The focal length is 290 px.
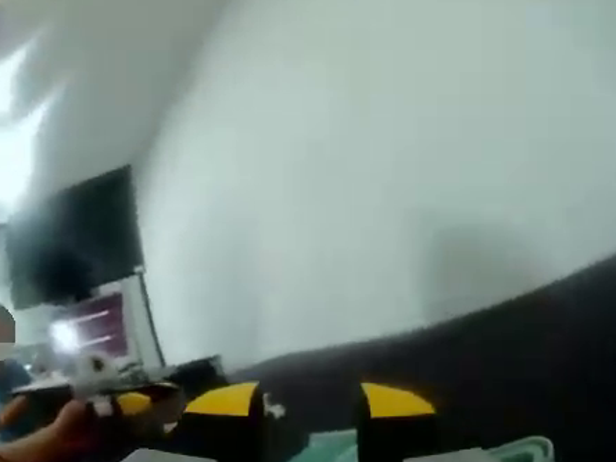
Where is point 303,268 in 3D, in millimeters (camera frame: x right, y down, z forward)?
(-15, 119, 928)

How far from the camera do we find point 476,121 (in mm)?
511

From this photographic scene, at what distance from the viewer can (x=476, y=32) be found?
0.460 m

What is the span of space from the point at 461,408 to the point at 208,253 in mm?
1331

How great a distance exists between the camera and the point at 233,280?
48.70 inches

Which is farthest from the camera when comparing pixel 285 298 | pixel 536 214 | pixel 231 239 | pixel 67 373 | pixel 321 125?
pixel 231 239

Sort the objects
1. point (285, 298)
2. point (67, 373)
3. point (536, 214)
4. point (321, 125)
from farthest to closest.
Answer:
1. point (285, 298)
2. point (321, 125)
3. point (536, 214)
4. point (67, 373)

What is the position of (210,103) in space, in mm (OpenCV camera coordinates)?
(-463, -618, 1259)

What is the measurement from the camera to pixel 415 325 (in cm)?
66.2

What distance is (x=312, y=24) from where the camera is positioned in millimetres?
789

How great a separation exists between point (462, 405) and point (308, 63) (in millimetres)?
936

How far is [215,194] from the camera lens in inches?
49.72

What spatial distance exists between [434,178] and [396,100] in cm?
21.5

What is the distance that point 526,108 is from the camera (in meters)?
0.426

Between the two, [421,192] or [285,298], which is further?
[285,298]

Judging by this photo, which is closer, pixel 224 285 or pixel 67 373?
pixel 67 373

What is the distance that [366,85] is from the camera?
69.3 cm

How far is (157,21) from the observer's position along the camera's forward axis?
110.7 centimetres

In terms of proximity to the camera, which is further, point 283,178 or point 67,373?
point 283,178

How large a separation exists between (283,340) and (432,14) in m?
1.146

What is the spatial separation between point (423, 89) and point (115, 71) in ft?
5.297

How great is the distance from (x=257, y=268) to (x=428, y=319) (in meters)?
0.672

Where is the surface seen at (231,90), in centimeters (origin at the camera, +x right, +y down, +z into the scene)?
(-32.7, -60.8, 113.2)
